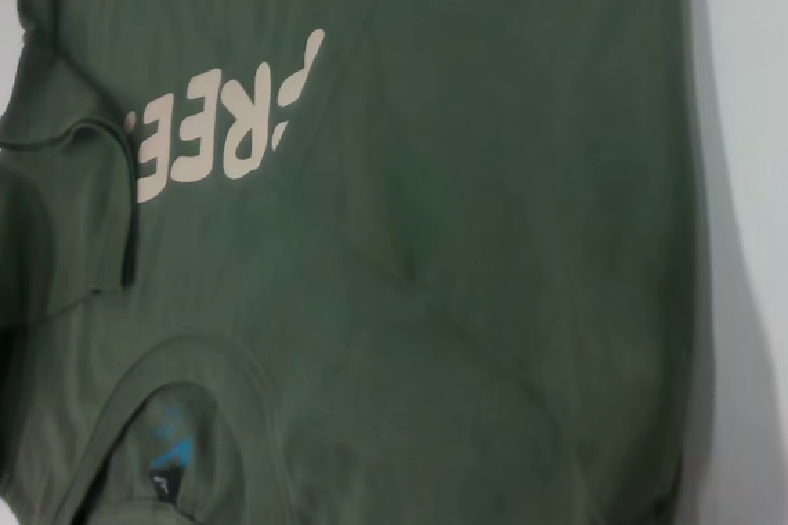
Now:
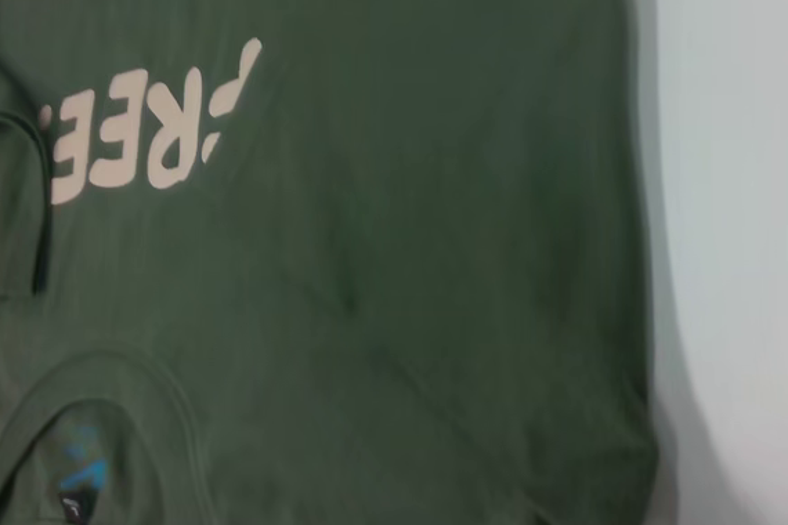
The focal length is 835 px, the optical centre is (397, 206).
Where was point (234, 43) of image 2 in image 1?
[299, 35]
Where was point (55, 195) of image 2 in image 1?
[141, 194]
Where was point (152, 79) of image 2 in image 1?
[226, 77]
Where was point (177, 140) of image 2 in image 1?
[249, 132]
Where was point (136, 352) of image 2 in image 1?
[216, 335]
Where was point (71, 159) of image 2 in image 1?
[154, 159]
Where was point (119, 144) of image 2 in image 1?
[197, 141]
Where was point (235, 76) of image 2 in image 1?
[301, 66]
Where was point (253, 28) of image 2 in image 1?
[316, 19]
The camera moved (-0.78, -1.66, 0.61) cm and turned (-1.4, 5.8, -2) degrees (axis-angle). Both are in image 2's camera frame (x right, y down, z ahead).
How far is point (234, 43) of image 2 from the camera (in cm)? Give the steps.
In image 1: (299, 35)
Lens distortion: small
Without the rotation = (299, 35) rotated by (1.4, -5.8, 2) degrees = (218, 6)
Shift in y = 6 - 43 = -37 px
Pixels from centre = 6 - 206 = -200 px
Depth = (focal length * move down - pixels from centre * move ahead) / shift = (835 * (-1.66) - (-200) * 0.61) / (-37) = (-1386.1 - (-122)) / (-37) = -1264.1 / (-37) = 34.2 cm
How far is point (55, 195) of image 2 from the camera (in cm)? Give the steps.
In image 1: (141, 194)
Lens distortion: small
Without the rotation = (141, 194) rotated by (1.4, -5.8, 2) degrees = (46, 162)
Shift in y = 162 - 195 = -33 px
Pixels from centre = 162 - 206 = -44 px
Depth = (focal length * move down - pixels from centre * move ahead) / shift = (835 * (-1.66) - (-44) * 0.61) / (-33) = (-1386.1 - (-26.84)) / (-33) = -1359.26 / (-33) = 41.2 cm
